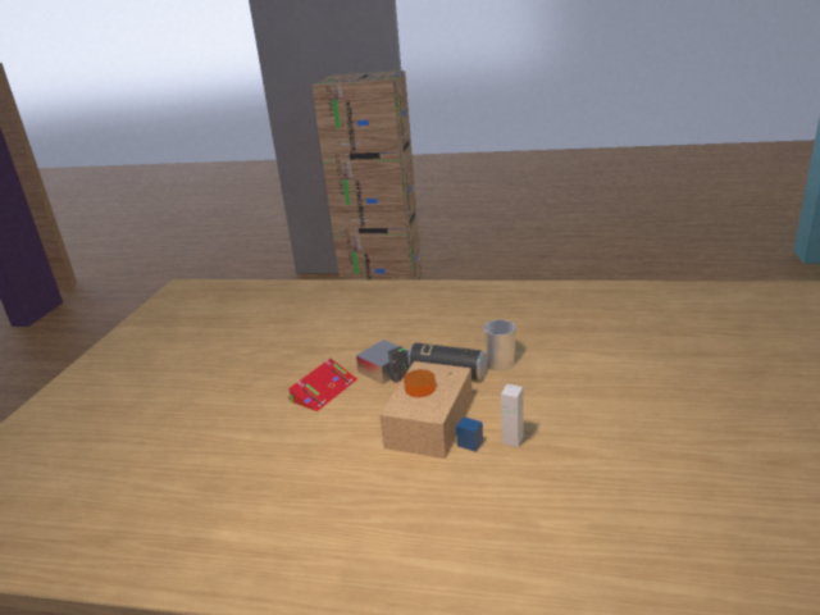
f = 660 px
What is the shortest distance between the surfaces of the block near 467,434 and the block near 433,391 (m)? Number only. 0.009
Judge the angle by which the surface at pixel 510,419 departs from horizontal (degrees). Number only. 90
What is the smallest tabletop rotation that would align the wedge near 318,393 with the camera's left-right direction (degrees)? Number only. 56
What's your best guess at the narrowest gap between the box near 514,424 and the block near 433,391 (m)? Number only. 0.073
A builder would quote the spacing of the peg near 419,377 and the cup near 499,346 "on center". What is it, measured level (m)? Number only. 0.213
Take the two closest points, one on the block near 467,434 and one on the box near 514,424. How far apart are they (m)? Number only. 0.029
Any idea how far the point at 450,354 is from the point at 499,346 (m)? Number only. 0.087
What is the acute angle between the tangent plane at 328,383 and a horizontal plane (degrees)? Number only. 26
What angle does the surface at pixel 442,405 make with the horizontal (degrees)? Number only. 1
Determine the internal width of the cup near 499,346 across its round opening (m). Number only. 0.053
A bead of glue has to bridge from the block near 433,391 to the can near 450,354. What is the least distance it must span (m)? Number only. 0.042
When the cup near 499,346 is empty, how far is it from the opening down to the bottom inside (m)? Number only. 0.073
